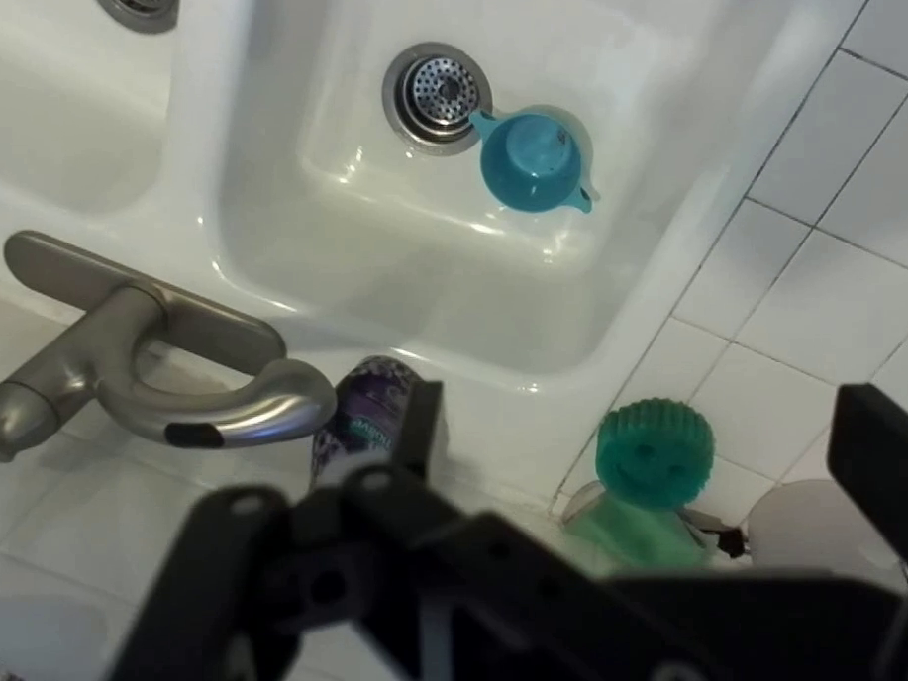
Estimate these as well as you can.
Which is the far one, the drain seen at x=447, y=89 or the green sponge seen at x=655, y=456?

the drain

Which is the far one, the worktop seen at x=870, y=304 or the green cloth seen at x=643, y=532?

the green cloth

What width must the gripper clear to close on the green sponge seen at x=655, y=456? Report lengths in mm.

97 mm

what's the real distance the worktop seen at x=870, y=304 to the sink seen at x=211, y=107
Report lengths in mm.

542 mm

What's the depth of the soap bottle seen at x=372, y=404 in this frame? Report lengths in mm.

597 mm

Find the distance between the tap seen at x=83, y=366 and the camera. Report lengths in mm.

552 mm

